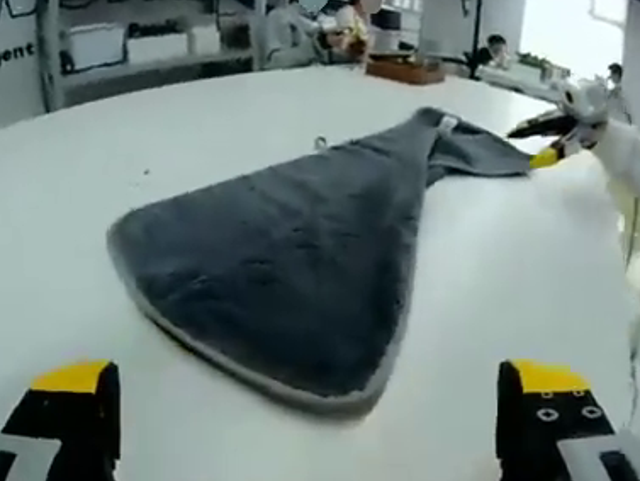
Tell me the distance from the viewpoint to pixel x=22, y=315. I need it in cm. 21.6
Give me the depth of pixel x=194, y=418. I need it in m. 0.185
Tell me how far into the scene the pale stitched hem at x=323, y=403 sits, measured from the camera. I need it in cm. 19.9
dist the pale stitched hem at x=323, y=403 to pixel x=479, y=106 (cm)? 116.4
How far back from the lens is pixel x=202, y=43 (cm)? 228.1
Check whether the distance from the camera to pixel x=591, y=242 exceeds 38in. no
